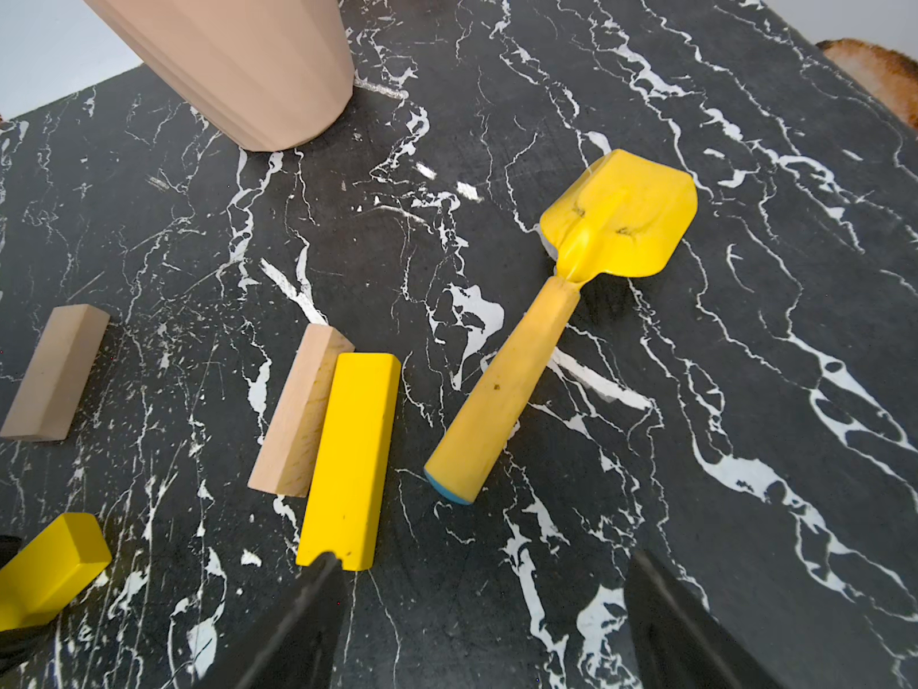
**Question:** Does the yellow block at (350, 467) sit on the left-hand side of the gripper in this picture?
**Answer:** Yep

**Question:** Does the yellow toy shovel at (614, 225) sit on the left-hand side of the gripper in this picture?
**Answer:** Nope

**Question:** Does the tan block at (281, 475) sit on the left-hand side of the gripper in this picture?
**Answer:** Yep

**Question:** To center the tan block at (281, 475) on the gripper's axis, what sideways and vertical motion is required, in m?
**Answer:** Left: 0.091 m, down: 0.034 m

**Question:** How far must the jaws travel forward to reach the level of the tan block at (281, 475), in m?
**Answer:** 0.066 m

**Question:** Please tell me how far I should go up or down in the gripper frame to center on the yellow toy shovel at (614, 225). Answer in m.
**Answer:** Up: 0.055 m

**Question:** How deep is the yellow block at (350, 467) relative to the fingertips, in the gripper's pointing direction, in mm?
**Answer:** 71 mm

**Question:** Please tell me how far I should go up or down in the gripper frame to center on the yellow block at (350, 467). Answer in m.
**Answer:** Down: 0.035 m

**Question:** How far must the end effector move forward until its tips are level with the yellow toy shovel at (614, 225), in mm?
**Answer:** 124 mm

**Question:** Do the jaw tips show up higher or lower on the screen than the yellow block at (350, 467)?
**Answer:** Lower

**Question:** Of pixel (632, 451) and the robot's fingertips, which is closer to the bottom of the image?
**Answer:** The robot's fingertips

